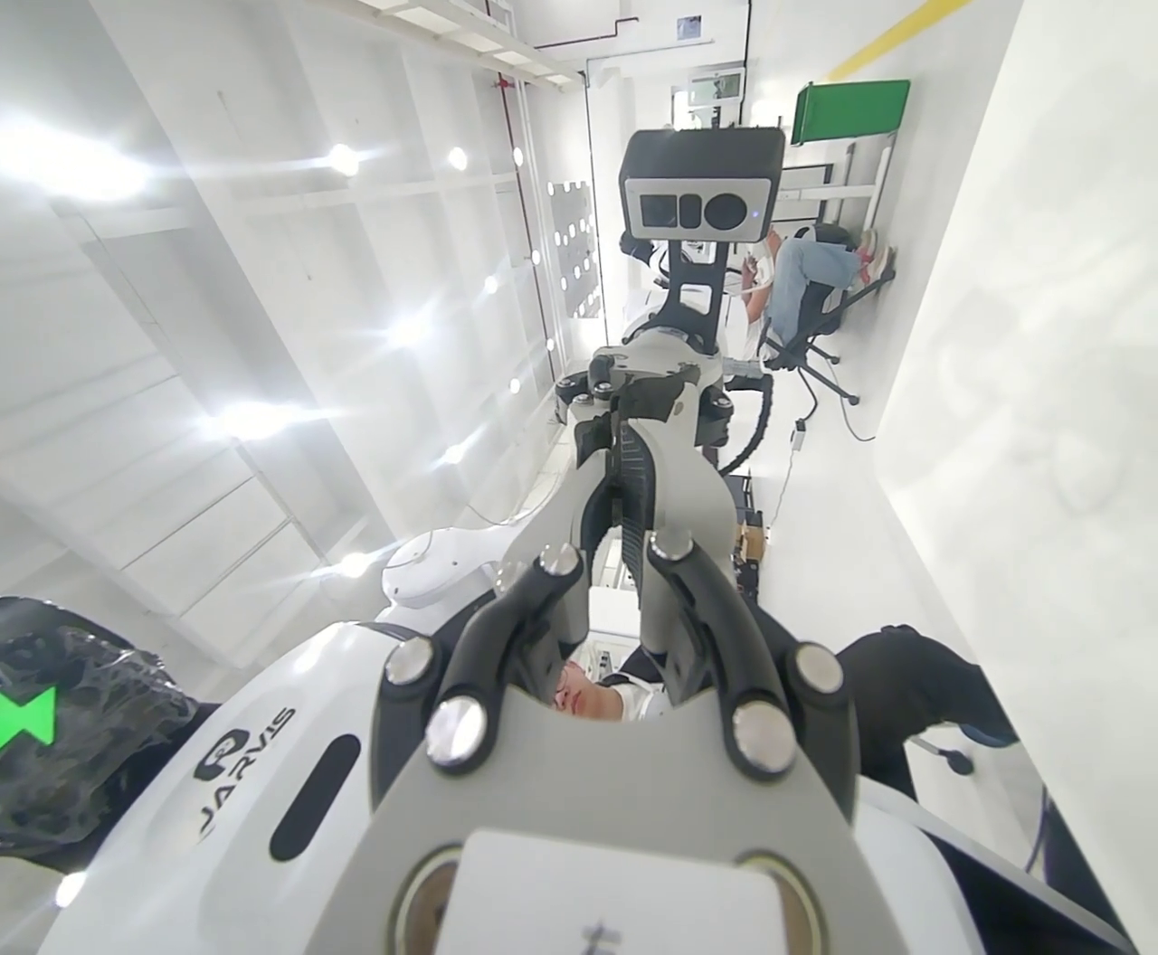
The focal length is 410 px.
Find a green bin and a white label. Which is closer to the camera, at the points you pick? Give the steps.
Green bin: at (830, 110), depth ≈ 204.5 cm
White label: at (525, 893), depth ≈ 4.5 cm
Comparison: 4.5 < 204.5
Closer to the camera: white label
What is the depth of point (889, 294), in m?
2.041
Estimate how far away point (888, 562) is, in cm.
191.9
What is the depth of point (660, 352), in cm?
22.2
